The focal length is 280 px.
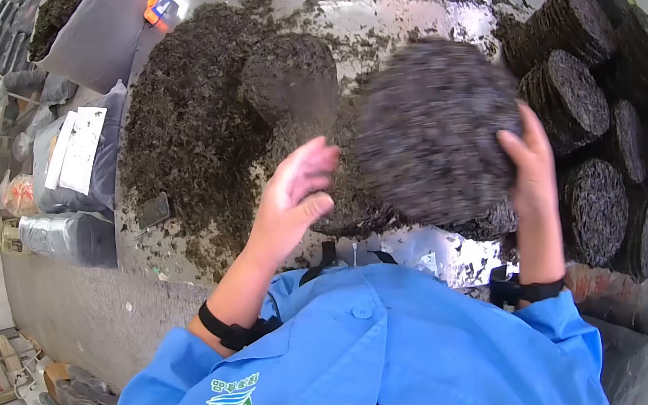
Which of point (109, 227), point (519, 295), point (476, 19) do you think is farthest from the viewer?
point (109, 227)

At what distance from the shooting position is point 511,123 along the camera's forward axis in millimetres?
252

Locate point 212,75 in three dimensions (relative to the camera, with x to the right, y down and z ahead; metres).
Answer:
(-0.317, -0.356, 0.673)

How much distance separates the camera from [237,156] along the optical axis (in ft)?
2.188

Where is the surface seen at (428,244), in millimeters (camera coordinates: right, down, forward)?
(253, 104, 629)

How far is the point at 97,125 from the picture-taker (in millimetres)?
669

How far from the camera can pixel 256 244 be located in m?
0.280

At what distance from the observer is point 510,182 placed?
0.876ft

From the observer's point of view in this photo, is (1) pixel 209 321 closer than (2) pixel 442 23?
Yes

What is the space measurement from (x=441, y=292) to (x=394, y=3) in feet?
2.600

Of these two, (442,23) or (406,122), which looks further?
(442,23)

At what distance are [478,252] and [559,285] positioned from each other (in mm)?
386

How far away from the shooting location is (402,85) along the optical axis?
254 millimetres

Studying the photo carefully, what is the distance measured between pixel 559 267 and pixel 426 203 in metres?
0.196

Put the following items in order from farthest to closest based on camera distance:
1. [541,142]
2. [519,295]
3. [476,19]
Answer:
[476,19] → [519,295] → [541,142]

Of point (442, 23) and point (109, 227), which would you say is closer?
point (442, 23)

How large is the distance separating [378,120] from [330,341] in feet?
0.699

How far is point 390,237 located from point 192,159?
543 millimetres

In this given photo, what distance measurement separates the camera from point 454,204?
27.5cm

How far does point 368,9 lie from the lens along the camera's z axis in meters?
0.660

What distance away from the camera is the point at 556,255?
0.765ft

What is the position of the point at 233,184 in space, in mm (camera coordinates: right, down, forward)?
(-233, -45, 681)

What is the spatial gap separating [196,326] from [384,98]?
33.0 centimetres
